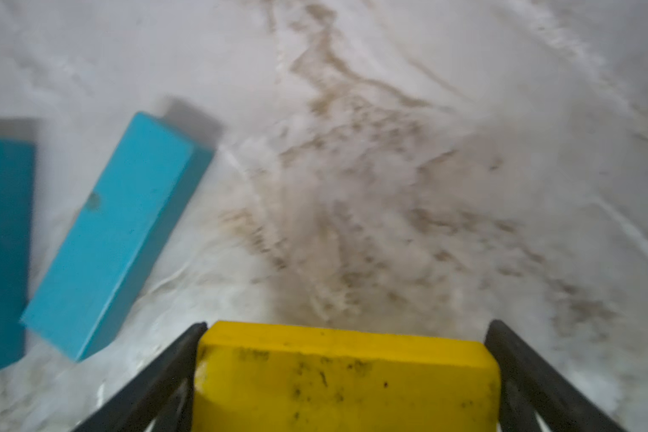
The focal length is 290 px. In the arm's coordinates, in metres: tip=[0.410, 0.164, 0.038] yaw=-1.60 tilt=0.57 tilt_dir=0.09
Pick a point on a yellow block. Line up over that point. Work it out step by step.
Yellow block: at (278, 377)
Where the gripper would land: (350, 338)
Offset right in the image ≈ -0.017 m
Offset up in the image ≈ -0.001 m
Image right, in the arm's axes = (cos(yaw), sin(yaw)) = (cos(-1.60), sin(-1.60)) = (-0.029, -1.000)
Image up, in the arm's axes = (-sin(yaw), cos(yaw)) = (1.000, -0.029)
Move = offset right × image right + offset up × image up = -0.017 × (-0.029, -1.000) + (-0.001) × (1.000, -0.029) = (-0.001, 0.017) m
Target = tip + move = (0.410, 0.164) + (-0.001, 0.017) = (0.409, 0.181) m
Distance to move = √((-0.001)² + 0.017²) = 0.017 m
Lined up already (within 0.02 m)? 0.017 < 0.02, so yes
